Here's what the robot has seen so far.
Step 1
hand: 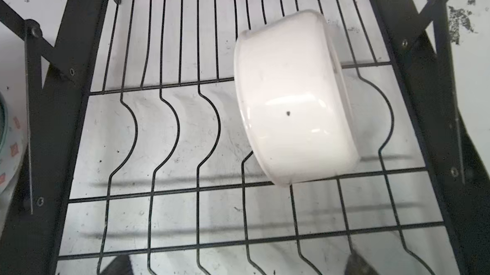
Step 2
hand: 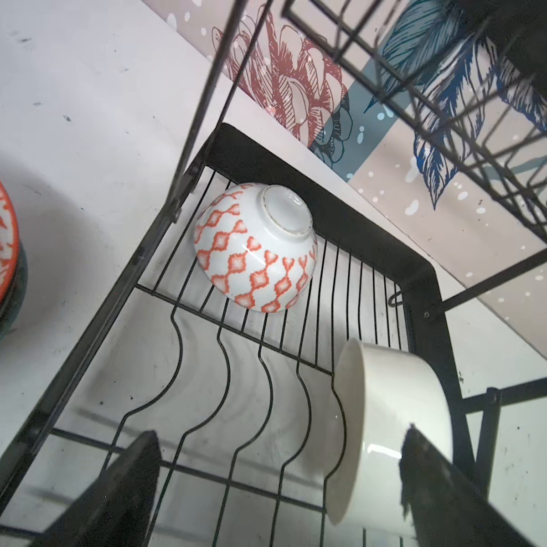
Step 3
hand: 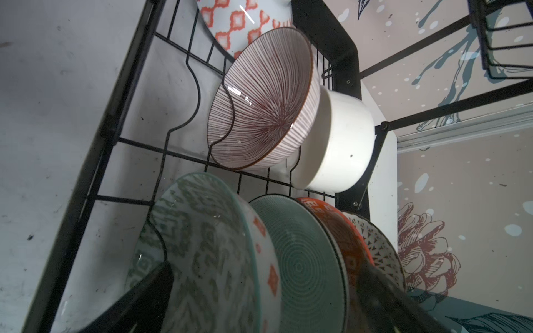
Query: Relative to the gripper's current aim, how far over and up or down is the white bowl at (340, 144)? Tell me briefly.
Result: Go 6.5 cm to the right and 3.0 cm up.
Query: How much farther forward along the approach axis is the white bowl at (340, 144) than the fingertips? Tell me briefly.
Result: About 8.6 cm, forward only.
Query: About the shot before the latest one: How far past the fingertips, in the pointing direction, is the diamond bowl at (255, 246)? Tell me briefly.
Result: 15.1 cm.
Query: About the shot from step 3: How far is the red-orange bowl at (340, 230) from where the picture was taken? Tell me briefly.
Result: Its depth is about 13.5 cm.
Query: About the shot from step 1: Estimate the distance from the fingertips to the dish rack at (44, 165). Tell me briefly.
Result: About 17.1 cm straight-line.
